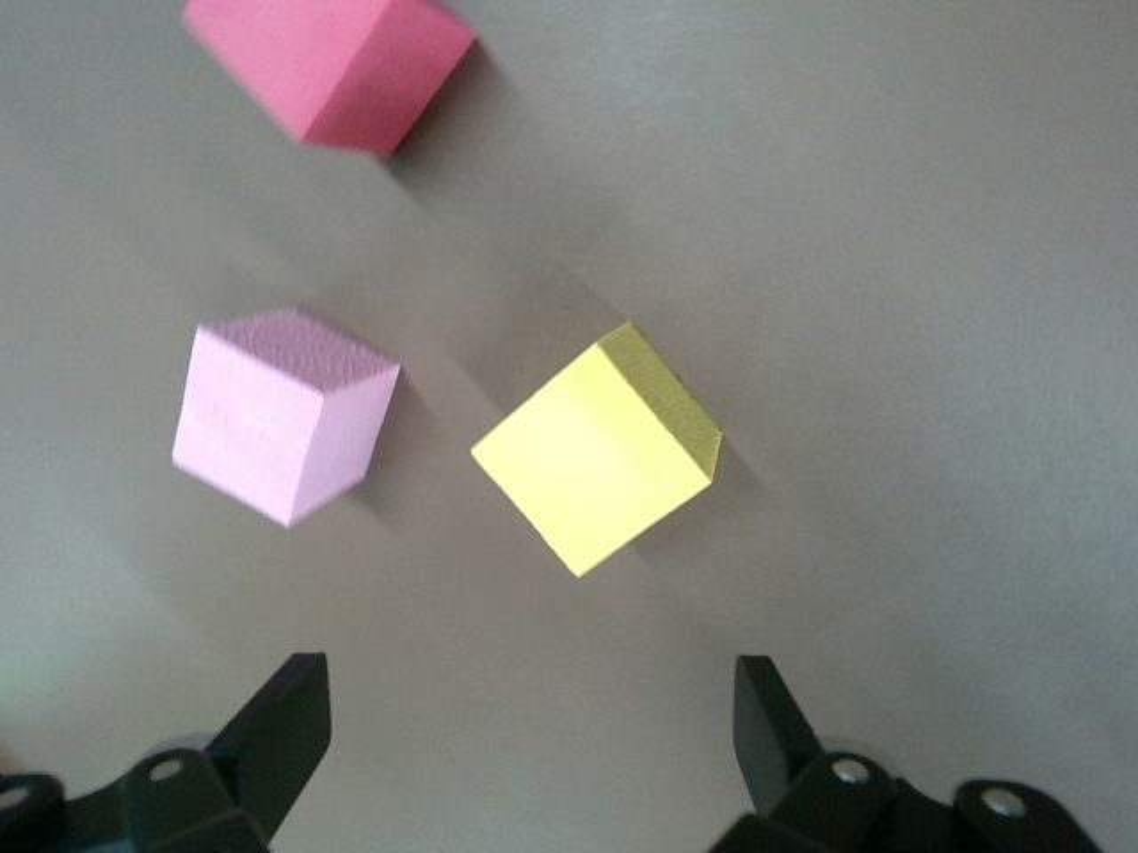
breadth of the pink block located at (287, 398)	3 in
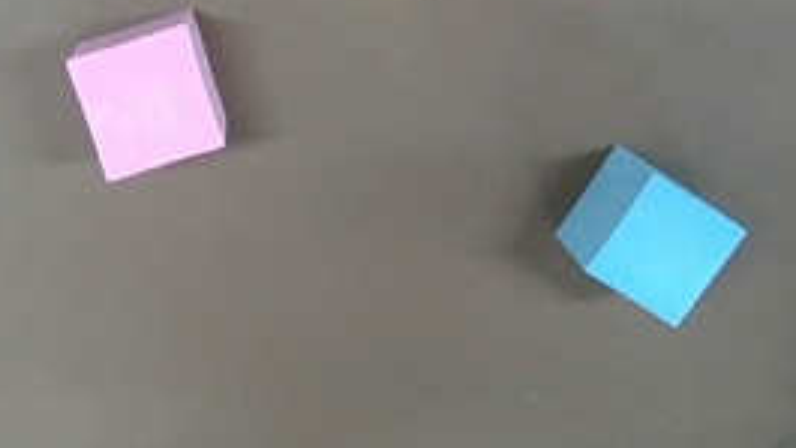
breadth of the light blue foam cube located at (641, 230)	3 in
